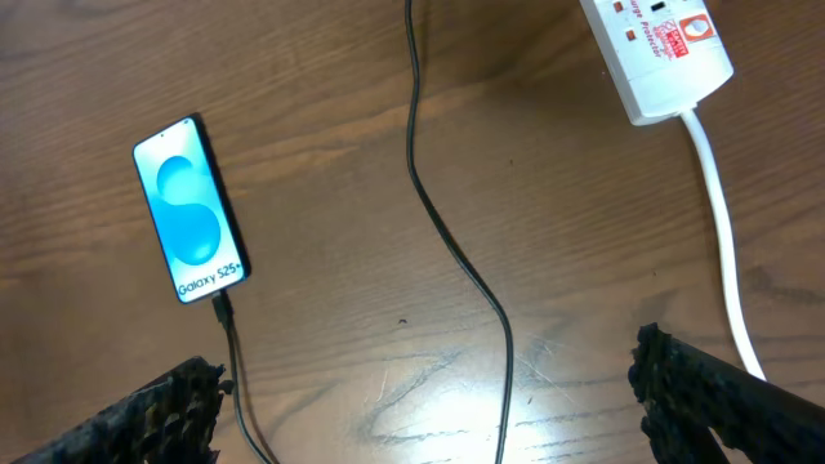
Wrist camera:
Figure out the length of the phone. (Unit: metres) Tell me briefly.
around 0.152 m
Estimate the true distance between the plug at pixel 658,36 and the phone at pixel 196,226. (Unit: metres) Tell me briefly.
Straight line: 0.384 m.
